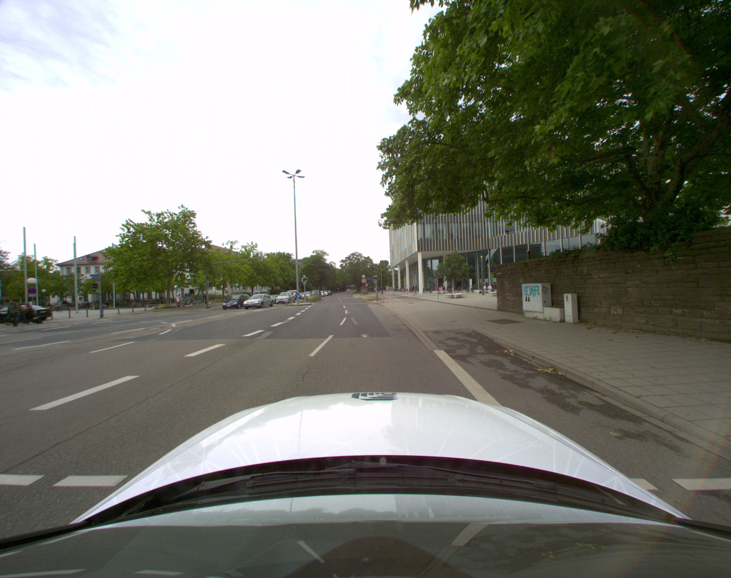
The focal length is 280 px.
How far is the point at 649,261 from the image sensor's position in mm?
6806

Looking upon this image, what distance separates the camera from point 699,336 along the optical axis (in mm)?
5857

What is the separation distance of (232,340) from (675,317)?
11642mm

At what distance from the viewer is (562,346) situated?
6.11m

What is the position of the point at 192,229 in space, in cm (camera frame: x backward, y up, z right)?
(-3313, 696, -2052)

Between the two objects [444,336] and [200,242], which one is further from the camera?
[200,242]

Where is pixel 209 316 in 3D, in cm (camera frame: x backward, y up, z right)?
(-1888, -185, -1056)

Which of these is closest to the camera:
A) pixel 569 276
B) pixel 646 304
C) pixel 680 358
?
pixel 680 358

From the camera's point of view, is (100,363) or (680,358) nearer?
(680,358)

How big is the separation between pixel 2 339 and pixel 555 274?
23.1 metres

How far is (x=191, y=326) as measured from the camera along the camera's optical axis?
12508mm

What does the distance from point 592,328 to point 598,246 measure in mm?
2517

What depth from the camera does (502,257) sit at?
5148 cm

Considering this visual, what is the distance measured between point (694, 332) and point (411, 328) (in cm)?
718

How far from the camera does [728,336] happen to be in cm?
543

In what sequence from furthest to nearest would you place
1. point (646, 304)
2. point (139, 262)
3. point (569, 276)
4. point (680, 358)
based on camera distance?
point (139, 262) → point (569, 276) → point (646, 304) → point (680, 358)

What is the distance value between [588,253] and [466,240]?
4687cm

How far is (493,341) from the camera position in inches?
292

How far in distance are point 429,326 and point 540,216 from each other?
11414 mm

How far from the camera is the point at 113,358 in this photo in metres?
6.57

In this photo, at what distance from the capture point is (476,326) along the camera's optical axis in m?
9.63

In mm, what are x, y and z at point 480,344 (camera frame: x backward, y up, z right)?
(-7118, -1430, 2990)
